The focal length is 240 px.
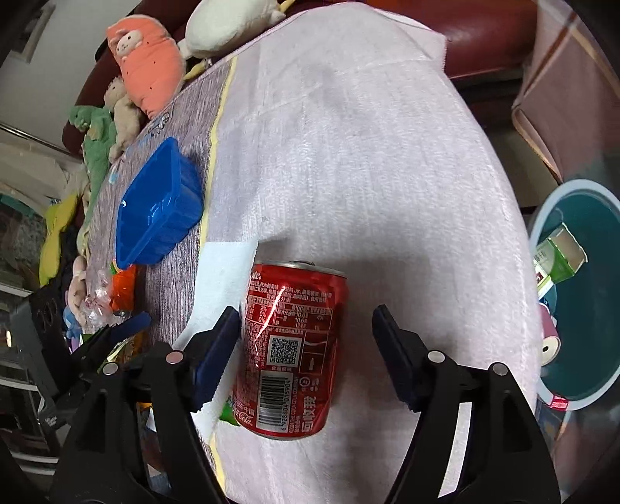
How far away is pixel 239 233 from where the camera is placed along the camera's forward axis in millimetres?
200

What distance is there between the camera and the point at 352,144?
0.548ft

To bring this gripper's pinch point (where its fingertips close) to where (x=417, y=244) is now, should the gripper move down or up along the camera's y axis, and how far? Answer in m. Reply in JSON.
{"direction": "up", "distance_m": 0.039}

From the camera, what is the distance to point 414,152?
143 mm

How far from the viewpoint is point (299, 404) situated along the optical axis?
0.312ft

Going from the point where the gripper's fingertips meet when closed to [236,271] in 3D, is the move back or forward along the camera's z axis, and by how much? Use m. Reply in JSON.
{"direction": "forward", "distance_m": 0.064}

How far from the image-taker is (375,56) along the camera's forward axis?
0.175m

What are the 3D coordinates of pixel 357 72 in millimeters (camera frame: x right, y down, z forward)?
(49, -172, 180)

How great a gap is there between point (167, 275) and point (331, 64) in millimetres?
304

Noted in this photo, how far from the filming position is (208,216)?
0.231 meters

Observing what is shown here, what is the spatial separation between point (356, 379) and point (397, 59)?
0.274m

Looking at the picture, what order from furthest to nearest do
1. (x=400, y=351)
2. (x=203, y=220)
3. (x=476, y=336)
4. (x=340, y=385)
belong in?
(x=203, y=220) > (x=340, y=385) > (x=476, y=336) > (x=400, y=351)

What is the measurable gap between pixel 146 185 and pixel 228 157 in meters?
0.137

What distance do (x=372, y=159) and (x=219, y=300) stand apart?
17.0 centimetres

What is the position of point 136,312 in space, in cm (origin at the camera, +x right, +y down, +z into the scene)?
(-25.2, 9.2, 27.6)

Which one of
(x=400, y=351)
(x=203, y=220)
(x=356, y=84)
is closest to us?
(x=400, y=351)

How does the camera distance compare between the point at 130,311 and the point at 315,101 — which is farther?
the point at 130,311

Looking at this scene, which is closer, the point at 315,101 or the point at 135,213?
the point at 315,101

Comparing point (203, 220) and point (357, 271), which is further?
point (203, 220)

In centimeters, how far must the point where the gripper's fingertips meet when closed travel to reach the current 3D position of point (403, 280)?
5.9

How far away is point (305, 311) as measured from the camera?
0.102m

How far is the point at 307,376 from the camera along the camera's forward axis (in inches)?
3.87

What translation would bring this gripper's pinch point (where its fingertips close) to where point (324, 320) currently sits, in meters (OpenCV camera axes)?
(0.007, -0.005, -0.025)

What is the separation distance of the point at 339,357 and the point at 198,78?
0.547 m

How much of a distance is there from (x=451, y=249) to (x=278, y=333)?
0.107m

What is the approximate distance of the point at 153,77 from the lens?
0.511 metres

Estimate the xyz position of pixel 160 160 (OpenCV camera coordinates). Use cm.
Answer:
(-18.6, -11.3, 24.4)
